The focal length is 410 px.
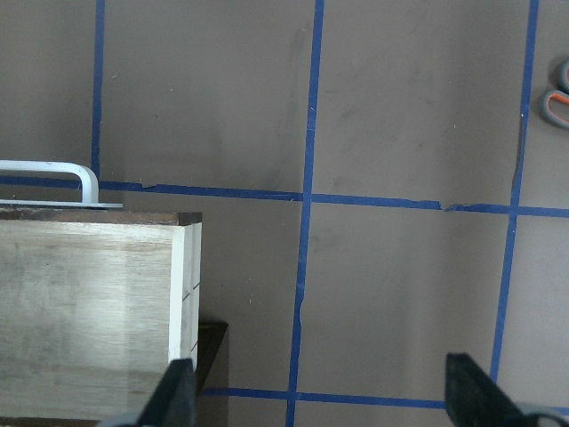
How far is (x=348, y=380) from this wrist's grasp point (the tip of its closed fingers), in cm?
36.7

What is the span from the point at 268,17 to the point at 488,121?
0.891 ft

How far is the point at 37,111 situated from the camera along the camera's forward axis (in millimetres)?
466

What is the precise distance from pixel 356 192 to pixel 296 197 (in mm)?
69

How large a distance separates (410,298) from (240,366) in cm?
21.7

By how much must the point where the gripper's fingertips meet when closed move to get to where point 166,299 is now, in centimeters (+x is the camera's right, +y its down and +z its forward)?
(-11.5, 1.5, 19.5)

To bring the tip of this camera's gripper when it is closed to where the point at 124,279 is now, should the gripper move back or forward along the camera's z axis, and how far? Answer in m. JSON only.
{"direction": "forward", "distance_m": 0.195}

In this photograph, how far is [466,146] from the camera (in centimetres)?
46.6

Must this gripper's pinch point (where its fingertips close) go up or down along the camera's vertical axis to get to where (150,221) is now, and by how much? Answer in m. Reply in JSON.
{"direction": "up", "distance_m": 0.053}

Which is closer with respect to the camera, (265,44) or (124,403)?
(124,403)

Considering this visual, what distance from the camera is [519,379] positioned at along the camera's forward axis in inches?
19.35

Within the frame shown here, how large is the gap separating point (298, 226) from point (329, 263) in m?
0.057

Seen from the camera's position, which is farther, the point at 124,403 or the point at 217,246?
the point at 217,246

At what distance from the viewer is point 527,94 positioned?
0.460 meters

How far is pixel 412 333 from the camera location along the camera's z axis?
19.19 inches

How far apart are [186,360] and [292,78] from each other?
0.379 m

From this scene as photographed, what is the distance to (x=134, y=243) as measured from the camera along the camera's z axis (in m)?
0.354

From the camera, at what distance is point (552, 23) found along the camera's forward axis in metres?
0.452

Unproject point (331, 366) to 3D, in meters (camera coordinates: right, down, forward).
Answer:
(0.054, 0.181, 0.492)

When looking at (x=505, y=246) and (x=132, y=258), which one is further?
(x=505, y=246)

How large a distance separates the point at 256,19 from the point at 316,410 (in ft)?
1.504

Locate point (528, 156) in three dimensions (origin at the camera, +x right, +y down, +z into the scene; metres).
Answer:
(0.275, -0.067, 0.466)

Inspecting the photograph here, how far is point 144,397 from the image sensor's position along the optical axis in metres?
0.360

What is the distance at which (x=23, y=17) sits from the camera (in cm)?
45.5

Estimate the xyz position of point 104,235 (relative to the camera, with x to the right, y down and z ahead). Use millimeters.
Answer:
(-155, 17, 354)

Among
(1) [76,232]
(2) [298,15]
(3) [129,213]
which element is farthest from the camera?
(2) [298,15]

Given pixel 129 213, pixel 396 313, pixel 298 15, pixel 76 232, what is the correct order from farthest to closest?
pixel 396 313 → pixel 298 15 → pixel 76 232 → pixel 129 213
